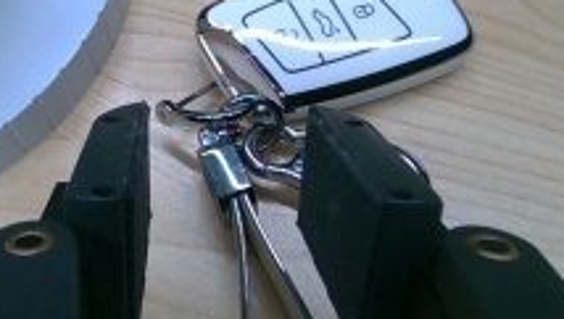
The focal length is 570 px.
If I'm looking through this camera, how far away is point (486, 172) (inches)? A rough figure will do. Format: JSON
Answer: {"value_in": 6}
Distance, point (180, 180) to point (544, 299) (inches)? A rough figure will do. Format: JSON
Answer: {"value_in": 4}
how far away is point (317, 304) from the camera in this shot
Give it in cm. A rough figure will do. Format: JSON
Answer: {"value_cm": 14}
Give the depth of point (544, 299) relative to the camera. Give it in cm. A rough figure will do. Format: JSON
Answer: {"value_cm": 7}
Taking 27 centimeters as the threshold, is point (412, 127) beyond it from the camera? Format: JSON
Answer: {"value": false}
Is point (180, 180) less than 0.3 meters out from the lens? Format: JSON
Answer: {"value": true}
